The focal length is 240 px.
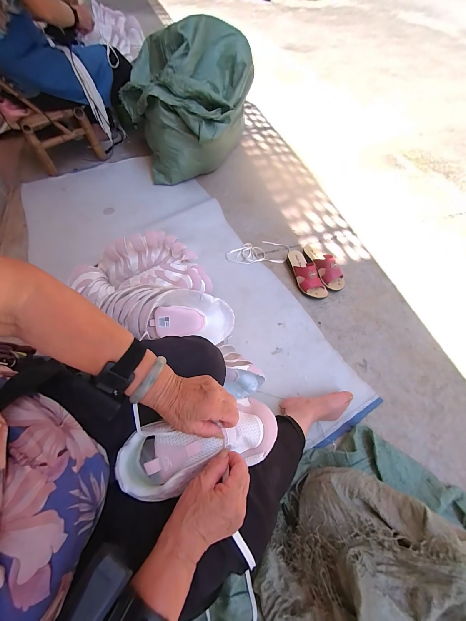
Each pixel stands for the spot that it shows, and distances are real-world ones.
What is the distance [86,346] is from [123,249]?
21.45 inches

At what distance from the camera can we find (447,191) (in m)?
1.242

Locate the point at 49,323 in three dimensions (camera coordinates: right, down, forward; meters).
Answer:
(-0.187, 0.013, 0.245)

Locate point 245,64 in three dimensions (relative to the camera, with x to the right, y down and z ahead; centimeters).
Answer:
(5.1, -101.4, 99.6)

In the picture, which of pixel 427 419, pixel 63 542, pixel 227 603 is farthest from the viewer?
pixel 427 419

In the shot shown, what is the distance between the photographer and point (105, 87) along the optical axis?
3.499ft

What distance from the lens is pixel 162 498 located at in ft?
1.041

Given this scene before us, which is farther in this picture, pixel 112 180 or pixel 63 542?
pixel 112 180

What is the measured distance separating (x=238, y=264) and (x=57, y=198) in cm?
93.1

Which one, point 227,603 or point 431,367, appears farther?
point 431,367

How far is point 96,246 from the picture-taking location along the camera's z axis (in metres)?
1.063

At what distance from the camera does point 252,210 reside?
3.556ft

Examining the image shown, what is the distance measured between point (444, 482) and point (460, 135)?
79.39 inches

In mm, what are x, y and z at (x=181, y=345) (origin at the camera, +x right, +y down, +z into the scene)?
(-87, 60, 408)

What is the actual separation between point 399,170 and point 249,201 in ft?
3.041

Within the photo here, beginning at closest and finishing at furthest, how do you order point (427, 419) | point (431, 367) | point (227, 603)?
point (227, 603)
point (427, 419)
point (431, 367)

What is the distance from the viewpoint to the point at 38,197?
112.4 centimetres

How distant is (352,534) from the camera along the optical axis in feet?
1.477

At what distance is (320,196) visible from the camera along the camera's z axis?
1.150 meters

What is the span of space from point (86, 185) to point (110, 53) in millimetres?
547

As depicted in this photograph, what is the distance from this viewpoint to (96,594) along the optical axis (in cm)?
19.8

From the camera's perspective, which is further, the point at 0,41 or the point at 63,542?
the point at 0,41

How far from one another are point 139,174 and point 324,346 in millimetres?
1176
